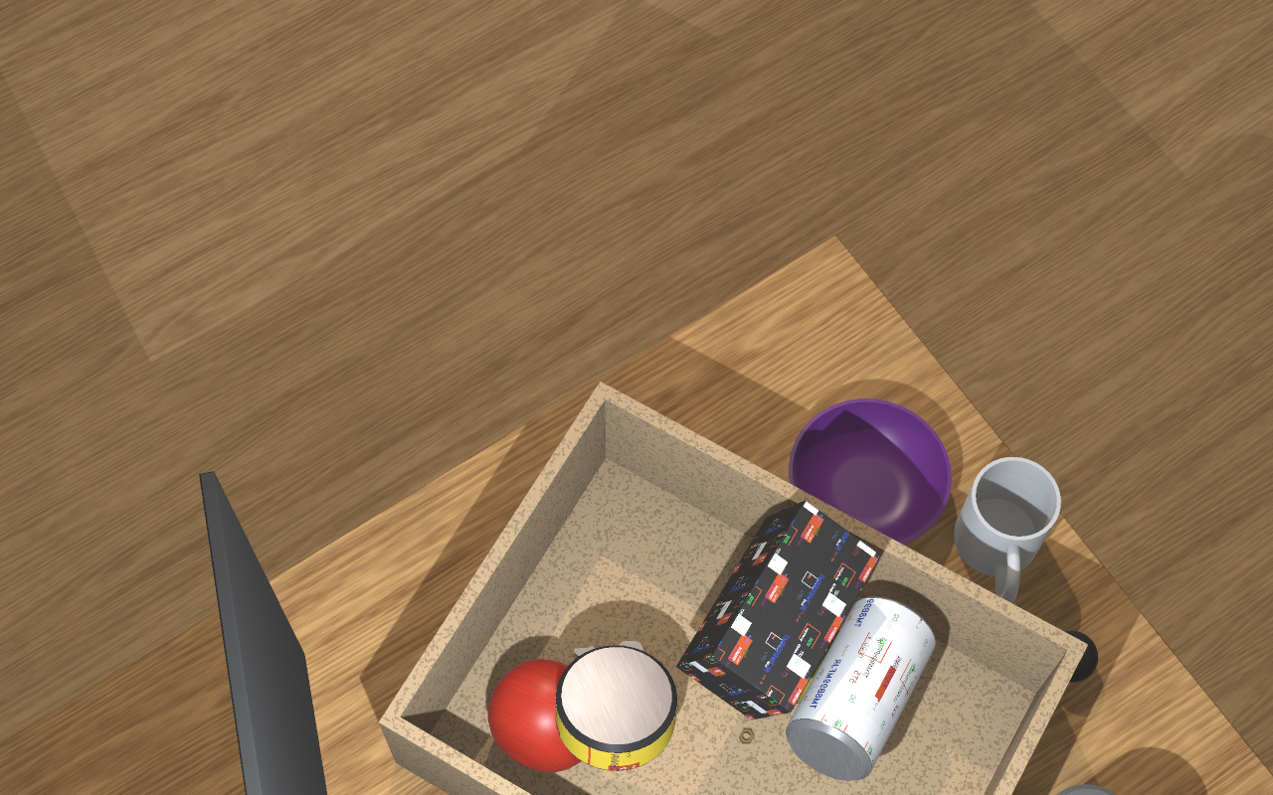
Question: Can you measure the box near <779, 611> to the mug near <1010, 511>, in metres? A rough figure will do.
Answer: 0.3 m

Question: The spot at pixel <266, 425> and the box near <779, 611>: which of them is farther from the lens?
Answer: The spot at pixel <266, 425>

Question: depth of the mug near <1010, 511>
Report lengths in metres. A rough figure will do.
Answer: 1.6 m

Question: Distance, the spot at pixel <266, 425> to the bowl near <874, 466>, in metres? A rough figure will do.
Answer: 1.2 m

Question: What distance separates the bowl near <874, 466> from the camera, in metres? A rough figure will do.
Answer: 1.6 m

Question: Quick one: depth of the can near <860, 689>, in metres? A rough figure will do.
Answer: 1.4 m

